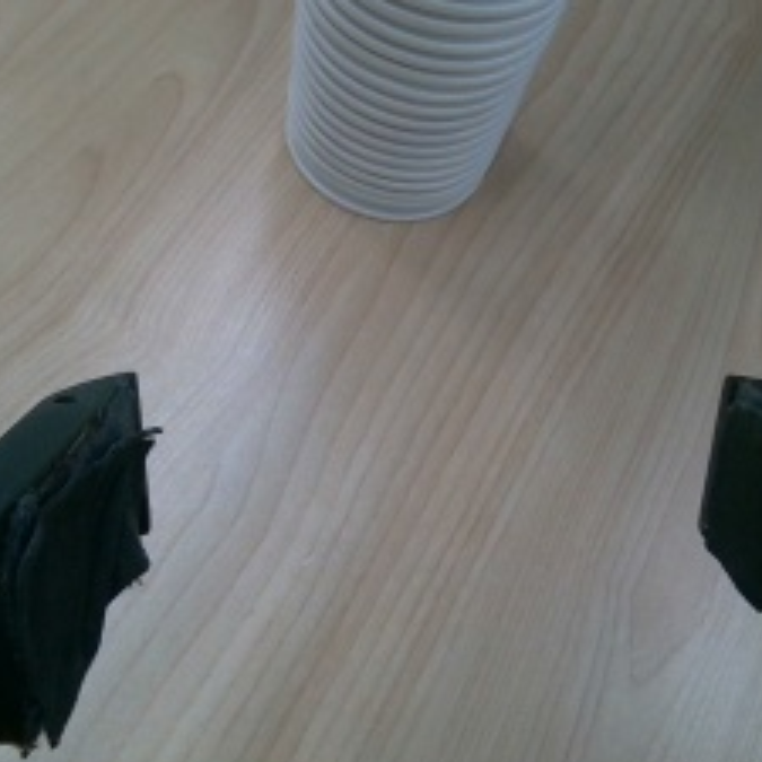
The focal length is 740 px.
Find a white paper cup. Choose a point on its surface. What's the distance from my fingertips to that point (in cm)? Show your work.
Where the fingertips would meet: at (417, 420), depth ≈ 11.2 cm
White paper cup: at (414, 69), depth ≈ 18.7 cm
Ahead = object depth − fingertip depth = 18.7 − 11.2 = 7.5 cm
Right of the fingertips ≈ 0.6 cm
Down from the fingertips ≈ -8.8 cm
Straight-line distance = √(ahead² + right² + down²) = √(7.5² + 0.6² + (-8.8)²) = 11.6 cm
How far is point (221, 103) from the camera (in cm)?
25.4
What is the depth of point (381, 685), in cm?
19.0
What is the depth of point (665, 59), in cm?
29.3
